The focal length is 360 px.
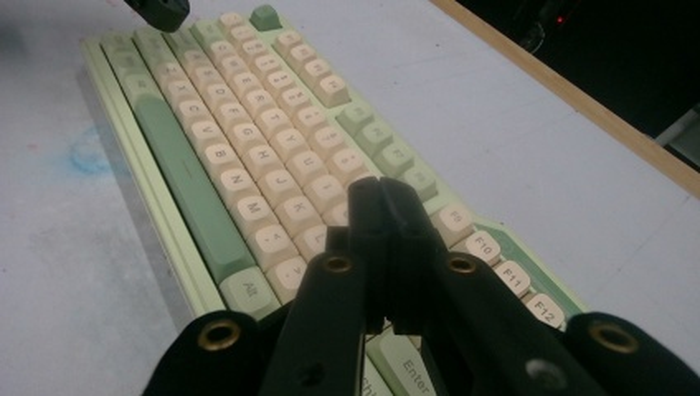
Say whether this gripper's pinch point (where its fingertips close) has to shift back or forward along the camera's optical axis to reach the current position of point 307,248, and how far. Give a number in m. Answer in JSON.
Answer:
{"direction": "forward", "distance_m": 0.047}

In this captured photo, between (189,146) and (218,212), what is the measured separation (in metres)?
0.047

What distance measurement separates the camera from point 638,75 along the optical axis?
1360mm

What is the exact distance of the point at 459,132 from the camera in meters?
0.293

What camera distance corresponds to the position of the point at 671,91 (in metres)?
1.274

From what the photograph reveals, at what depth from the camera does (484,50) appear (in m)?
0.403

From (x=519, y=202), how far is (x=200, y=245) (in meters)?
0.212

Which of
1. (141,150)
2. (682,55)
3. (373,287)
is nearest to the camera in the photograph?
(373,287)

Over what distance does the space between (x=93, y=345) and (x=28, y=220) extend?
0.243 ft

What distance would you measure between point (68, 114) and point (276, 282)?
176 millimetres

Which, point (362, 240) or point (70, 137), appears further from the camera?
point (70, 137)

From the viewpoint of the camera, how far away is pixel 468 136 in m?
0.293

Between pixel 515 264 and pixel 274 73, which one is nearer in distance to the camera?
pixel 515 264

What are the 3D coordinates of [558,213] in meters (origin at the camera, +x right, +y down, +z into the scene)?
(0.151, 0.012, 0.258)

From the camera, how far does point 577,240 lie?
0.802ft

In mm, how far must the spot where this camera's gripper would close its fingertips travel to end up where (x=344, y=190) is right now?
72

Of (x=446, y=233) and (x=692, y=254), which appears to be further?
(x=692, y=254)

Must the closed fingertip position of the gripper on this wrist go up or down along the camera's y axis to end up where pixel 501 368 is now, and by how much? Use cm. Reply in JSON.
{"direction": "down", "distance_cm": 1.7}

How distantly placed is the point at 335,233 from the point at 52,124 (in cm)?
21.2

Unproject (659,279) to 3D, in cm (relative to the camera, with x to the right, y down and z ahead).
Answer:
(20.8, 5.5, 23.9)

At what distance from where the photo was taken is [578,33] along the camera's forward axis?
5.063 feet

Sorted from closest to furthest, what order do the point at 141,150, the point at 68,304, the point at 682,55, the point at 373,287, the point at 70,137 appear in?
the point at 373,287 → the point at 68,304 → the point at 141,150 → the point at 70,137 → the point at 682,55

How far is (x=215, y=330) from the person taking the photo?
2.38 inches

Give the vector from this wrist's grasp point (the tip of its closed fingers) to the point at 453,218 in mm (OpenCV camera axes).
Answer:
(43, 4, 66)

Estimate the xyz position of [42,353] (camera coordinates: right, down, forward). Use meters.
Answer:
(-0.119, 0.061, 0.138)

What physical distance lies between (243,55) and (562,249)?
0.249 m

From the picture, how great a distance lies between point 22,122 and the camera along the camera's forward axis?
7.98 inches
